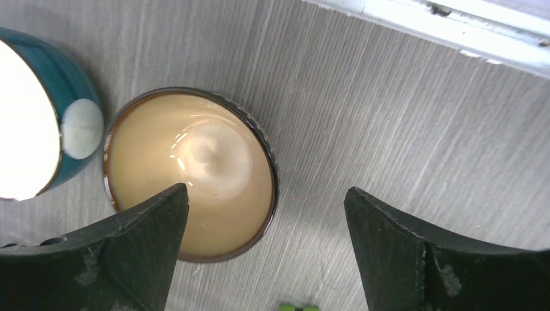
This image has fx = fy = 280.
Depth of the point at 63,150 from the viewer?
17.5 centimetres or so.
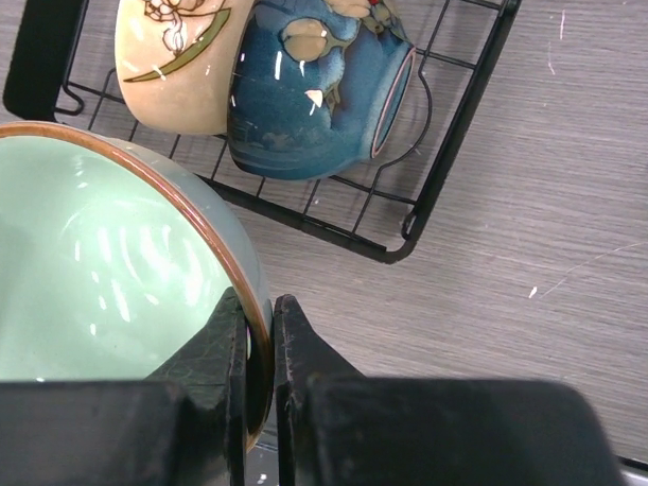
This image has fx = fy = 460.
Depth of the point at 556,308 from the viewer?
32.2 centimetres or so.
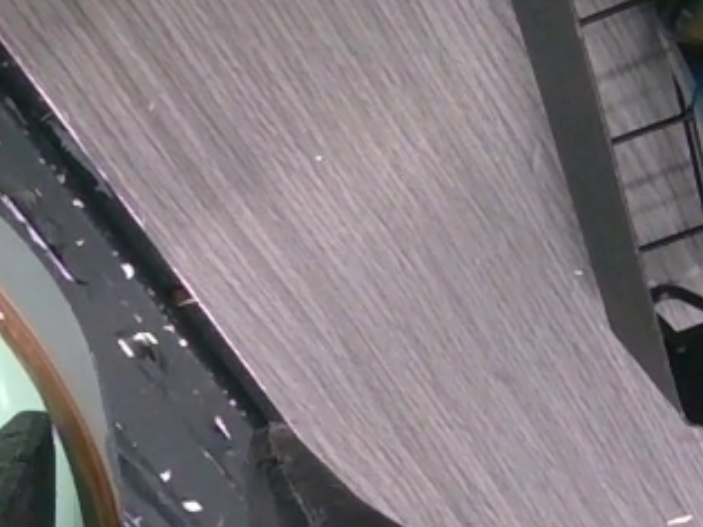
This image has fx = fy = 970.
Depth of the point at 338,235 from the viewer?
31.1 centimetres or so.
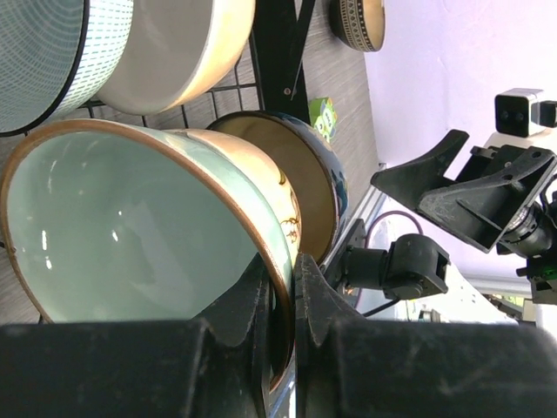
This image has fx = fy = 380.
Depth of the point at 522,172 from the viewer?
30.5 centimetres or so.
